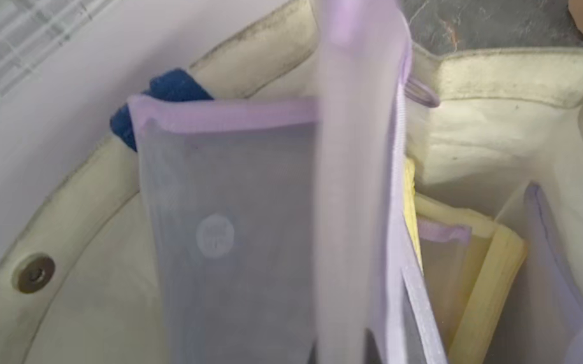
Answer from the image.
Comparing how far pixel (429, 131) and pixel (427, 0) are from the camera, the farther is pixel (427, 0).
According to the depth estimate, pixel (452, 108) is 7.0 inches from the camera.
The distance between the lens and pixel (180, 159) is 6.2 inches.
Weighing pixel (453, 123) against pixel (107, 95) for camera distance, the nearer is pixel (453, 123).
